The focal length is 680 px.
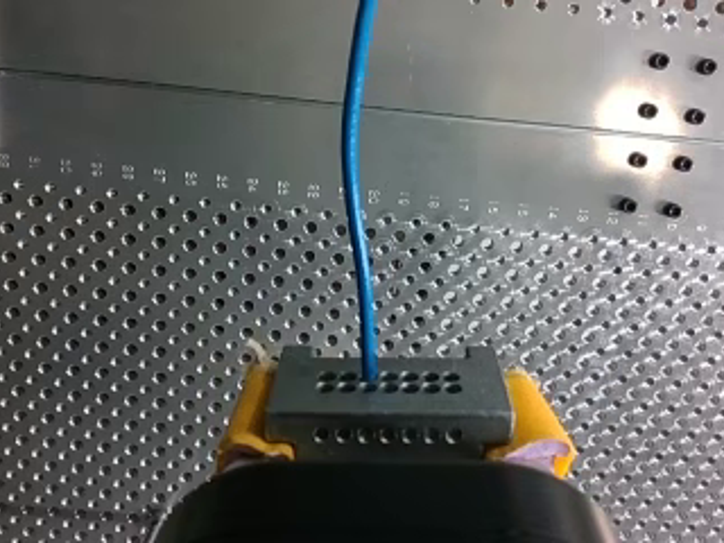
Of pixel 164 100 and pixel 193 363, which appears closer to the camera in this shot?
pixel 164 100

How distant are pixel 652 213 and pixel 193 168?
0.992ft

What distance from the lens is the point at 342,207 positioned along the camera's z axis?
0.451m

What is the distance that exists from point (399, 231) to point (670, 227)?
7.11 inches

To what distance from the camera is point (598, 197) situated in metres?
0.446

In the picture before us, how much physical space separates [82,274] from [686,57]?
41.4cm

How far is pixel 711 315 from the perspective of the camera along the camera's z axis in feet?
1.535

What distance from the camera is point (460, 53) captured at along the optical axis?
1.385 feet

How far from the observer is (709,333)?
472 mm

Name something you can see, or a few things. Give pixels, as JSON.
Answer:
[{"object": "connector", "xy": [390, 383]}]

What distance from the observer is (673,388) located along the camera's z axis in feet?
1.588

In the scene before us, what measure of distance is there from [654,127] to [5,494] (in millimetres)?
530

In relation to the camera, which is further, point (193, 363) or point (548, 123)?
point (193, 363)

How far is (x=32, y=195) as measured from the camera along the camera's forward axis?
453 mm

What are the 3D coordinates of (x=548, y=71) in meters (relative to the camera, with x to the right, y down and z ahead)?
(0.116, -0.124, 0.424)

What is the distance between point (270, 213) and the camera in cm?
45.3

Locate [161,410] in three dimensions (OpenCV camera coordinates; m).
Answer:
(-0.145, 0.101, 0.496)
